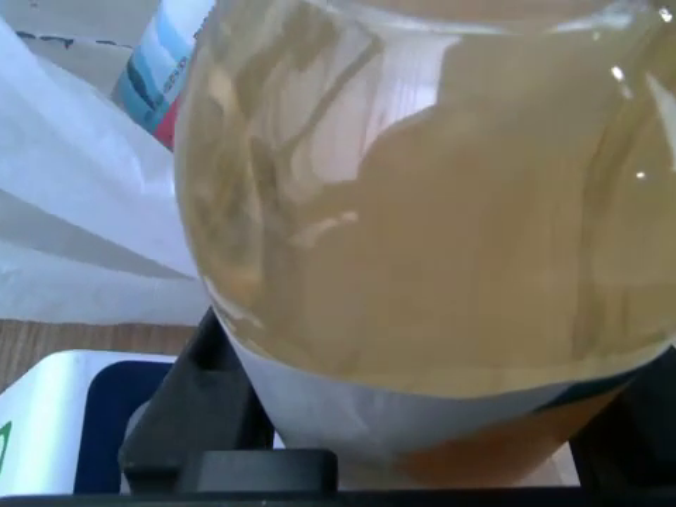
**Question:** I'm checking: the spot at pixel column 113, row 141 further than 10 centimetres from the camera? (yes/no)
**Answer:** yes

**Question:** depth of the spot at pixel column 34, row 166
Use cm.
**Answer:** 15.3 centimetres

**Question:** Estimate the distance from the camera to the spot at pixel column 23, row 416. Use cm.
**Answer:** 14.6 centimetres

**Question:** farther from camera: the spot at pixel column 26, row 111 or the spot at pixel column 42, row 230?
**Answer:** the spot at pixel column 42, row 230

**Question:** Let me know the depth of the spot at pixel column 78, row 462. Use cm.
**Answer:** 13.2 centimetres

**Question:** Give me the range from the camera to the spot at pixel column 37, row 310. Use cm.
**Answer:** 16.9 centimetres

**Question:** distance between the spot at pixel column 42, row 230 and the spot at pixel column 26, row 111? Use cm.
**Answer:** 4.3 centimetres

